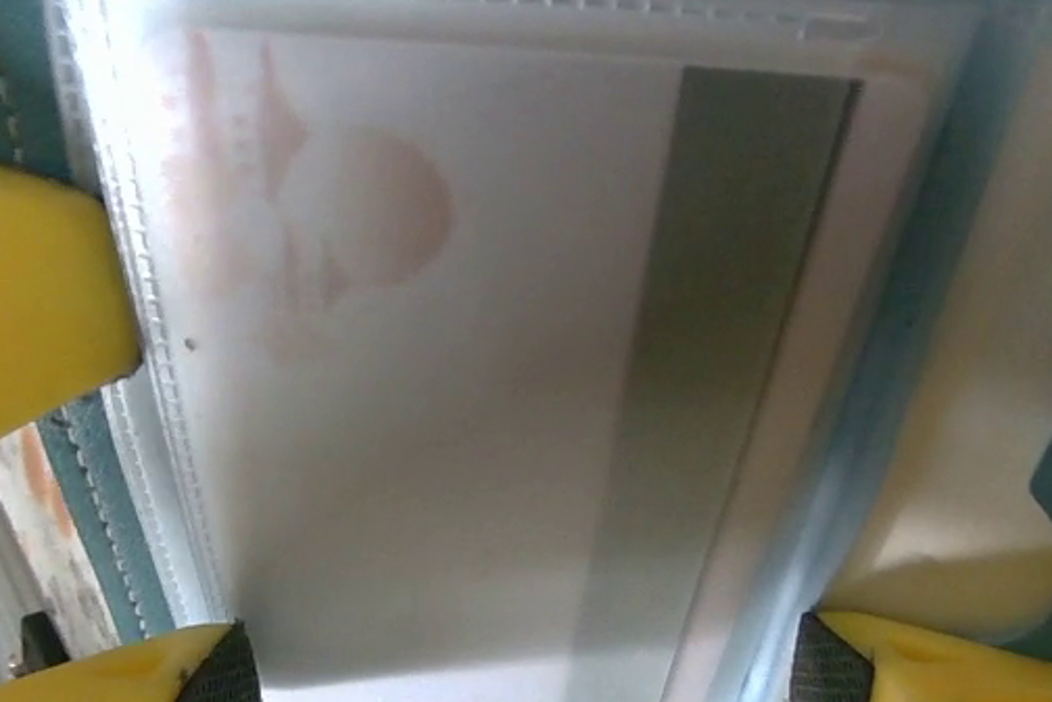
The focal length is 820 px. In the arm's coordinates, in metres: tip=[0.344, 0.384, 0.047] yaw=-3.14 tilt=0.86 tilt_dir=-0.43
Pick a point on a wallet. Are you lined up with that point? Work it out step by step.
Wallet: at (568, 228)
Spot straight below the gripper: (527, 654)
Offset right in the image ≈ 0.019 m
Offset up in the image ≈ 0.047 m
Image right, in the arm's axes = (cos(yaw), sin(yaw)) = (cos(-3.14), sin(-3.14)) = (-1.000, -0.002)
Image up, in the arm's axes = (-sin(yaw), cos(yaw)) = (0.002, -1.000)
Move = offset right × image right + offset up × image up = 0.019 × (-1.000, -0.002) + 0.047 × (0.002, -1.000) = (-0.019, -0.047) m
New position = tip + move = (0.344, 0.384) + (-0.019, -0.047) = (0.325, 0.337) m
Length of the move = √((-0.019)² + (-0.047)²) = 0.051 m
Lined up (within 0.02 m)? 0.051 ≥ 0.02, so no
